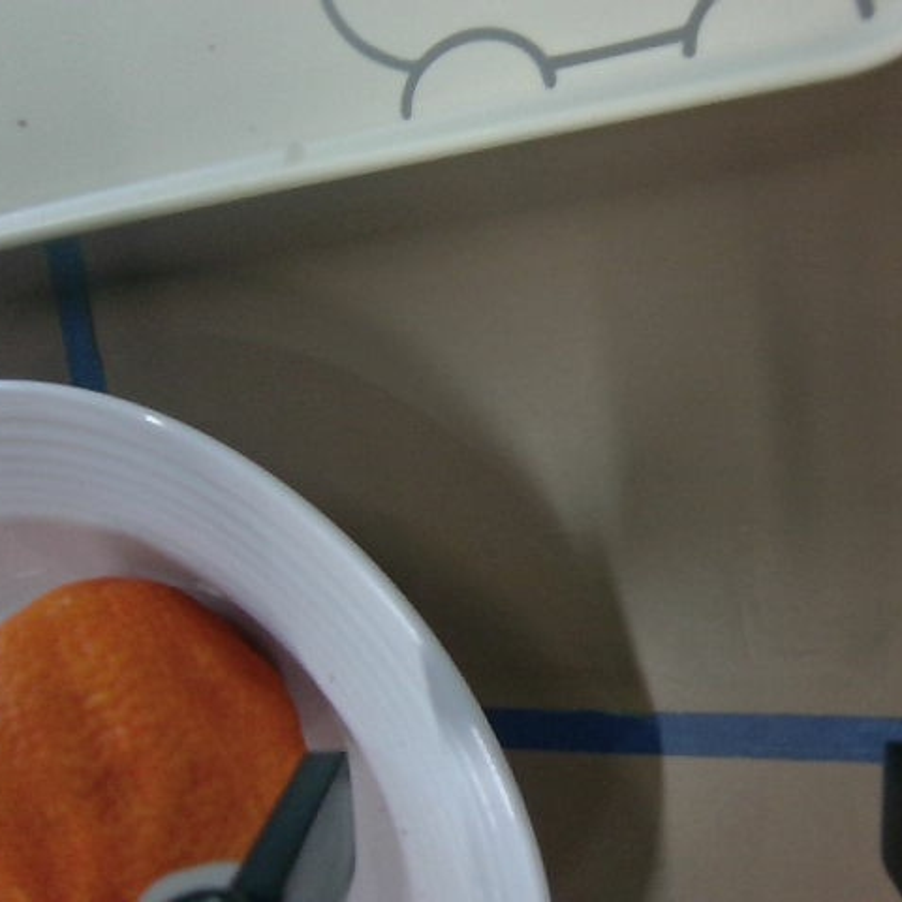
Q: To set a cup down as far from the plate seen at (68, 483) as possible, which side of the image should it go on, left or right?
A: right
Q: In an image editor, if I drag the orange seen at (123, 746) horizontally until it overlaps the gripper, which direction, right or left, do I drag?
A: right
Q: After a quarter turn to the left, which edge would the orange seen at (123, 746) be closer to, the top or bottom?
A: bottom
